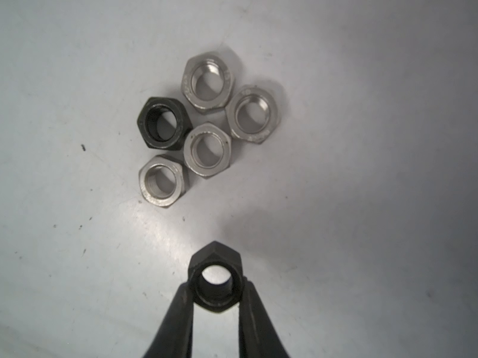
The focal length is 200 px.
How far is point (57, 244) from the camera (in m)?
0.122
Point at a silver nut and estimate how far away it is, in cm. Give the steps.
Pixel: (206, 62)
Edge pixels: (187, 98), (227, 67)
Size in pixels = √((227 − 187)² + (98 − 67)²) = 51 px
Real size ≈ 2.3 cm
Depth = focal length × real size ÷ size in pixels = 200 × 2.3 ÷ 51 = 9.0 cm
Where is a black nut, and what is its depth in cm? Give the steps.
Pixel: (159, 105)
Edge pixels: (137, 120), (192, 126)
Size in pixels = √((192 − 137)² + (126 − 120)²) = 55 px
Real size ≈ 2.5 cm
Depth = focal length × real size ÷ size in pixels = 200 × 2.5 ÷ 55 = 9.1 cm
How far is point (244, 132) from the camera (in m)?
0.094
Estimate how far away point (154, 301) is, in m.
0.119
